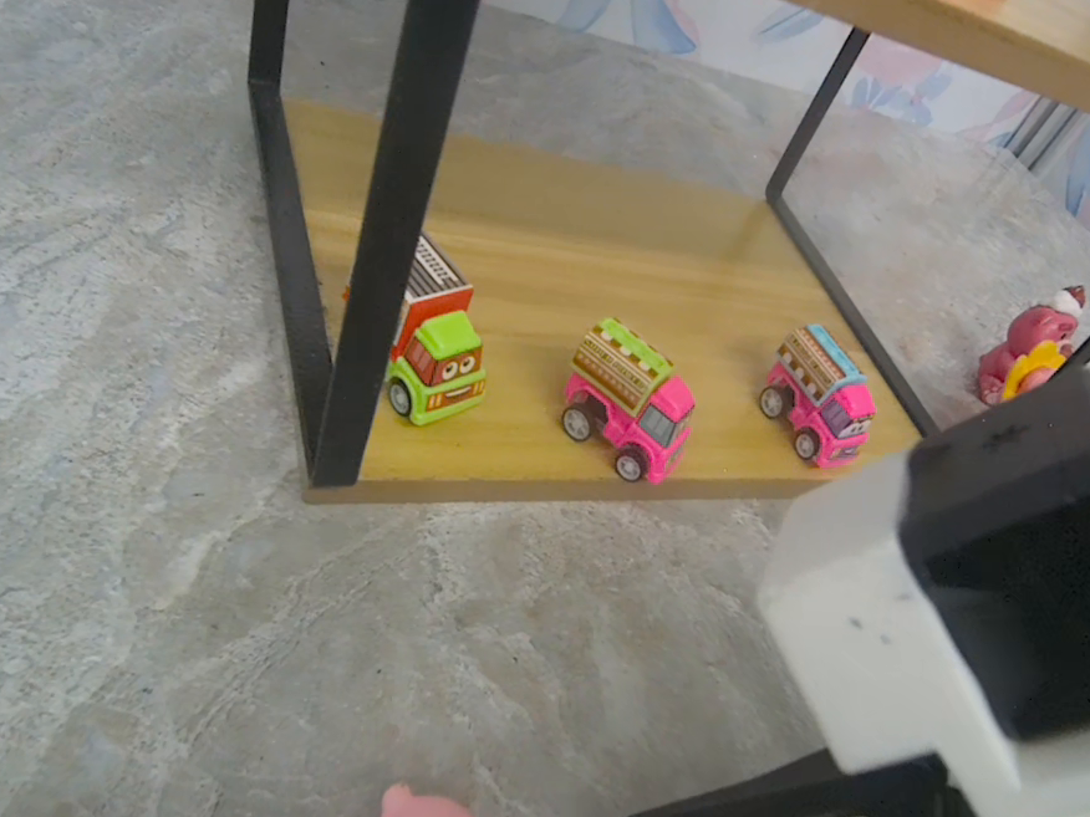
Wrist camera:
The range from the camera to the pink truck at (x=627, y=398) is 29 cm.
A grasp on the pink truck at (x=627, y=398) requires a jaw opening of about 3 cm.
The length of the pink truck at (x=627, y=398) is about 5 cm.
